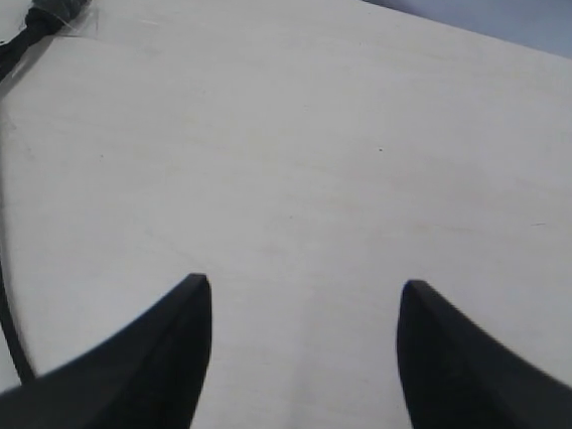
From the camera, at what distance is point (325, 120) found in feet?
1.258

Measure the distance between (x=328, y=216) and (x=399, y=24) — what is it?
0.203 m

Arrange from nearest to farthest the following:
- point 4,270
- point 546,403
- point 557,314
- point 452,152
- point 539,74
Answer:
point 546,403
point 4,270
point 557,314
point 452,152
point 539,74

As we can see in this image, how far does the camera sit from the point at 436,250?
1.154ft

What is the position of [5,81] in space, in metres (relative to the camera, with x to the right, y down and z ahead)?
(-0.201, -0.096, 0.357)

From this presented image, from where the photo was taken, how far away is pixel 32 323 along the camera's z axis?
29.7 cm

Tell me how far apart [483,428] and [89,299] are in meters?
0.277

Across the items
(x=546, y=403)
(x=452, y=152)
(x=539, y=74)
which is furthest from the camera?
(x=539, y=74)

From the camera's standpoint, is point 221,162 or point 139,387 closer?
point 139,387

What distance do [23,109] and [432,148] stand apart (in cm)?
30.2

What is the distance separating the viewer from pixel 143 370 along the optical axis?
0.250 feet

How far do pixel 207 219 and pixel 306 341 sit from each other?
0.103 m

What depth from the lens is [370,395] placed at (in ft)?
1.007

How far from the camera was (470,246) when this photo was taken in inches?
14.05

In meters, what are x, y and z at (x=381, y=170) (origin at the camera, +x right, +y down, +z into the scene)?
(0.072, -0.033, 0.372)

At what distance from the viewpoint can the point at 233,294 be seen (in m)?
0.320

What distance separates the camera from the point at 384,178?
0.369 m

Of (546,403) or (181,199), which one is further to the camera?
(181,199)

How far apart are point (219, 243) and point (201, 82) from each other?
133 millimetres

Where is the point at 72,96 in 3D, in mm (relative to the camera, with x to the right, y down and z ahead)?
(-155, -86, 360)

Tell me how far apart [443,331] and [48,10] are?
37.8cm

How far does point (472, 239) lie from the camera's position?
1.179 ft

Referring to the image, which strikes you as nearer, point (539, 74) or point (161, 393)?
point (161, 393)
